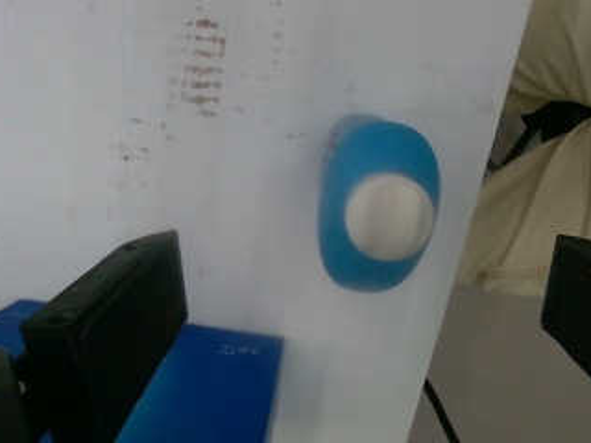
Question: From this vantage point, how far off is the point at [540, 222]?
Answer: Roughly 43.7 centimeters.

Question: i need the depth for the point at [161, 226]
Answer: The depth is 35.4 centimeters.

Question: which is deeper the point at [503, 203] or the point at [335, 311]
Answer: I think the point at [503, 203].

